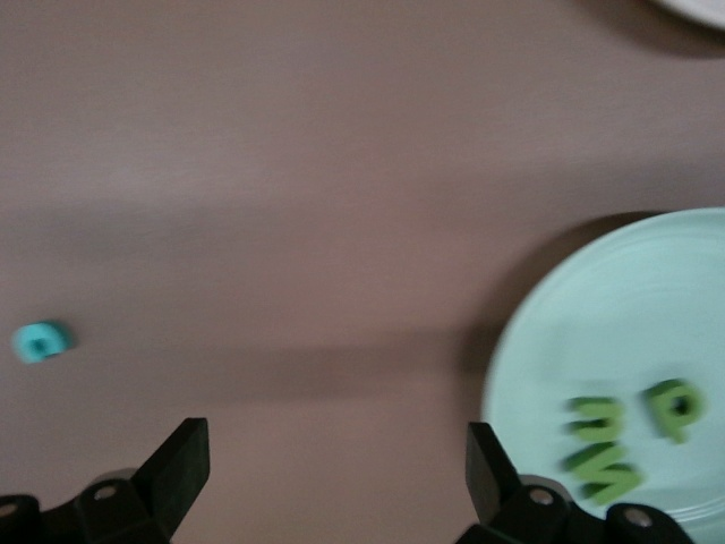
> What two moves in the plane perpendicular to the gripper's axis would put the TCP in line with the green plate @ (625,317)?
14.6 cm right and 3.5 cm up
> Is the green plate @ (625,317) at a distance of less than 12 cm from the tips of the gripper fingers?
nope
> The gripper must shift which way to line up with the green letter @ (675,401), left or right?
right
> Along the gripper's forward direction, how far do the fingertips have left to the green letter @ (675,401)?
7.0 cm
